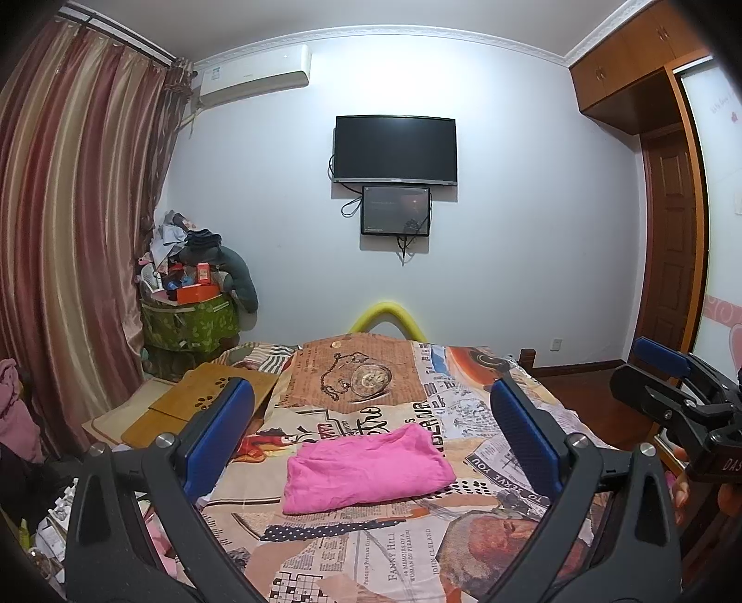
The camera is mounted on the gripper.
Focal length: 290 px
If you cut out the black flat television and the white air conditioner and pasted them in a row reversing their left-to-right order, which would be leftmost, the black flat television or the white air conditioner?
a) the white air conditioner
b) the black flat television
b

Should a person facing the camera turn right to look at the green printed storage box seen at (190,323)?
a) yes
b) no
a

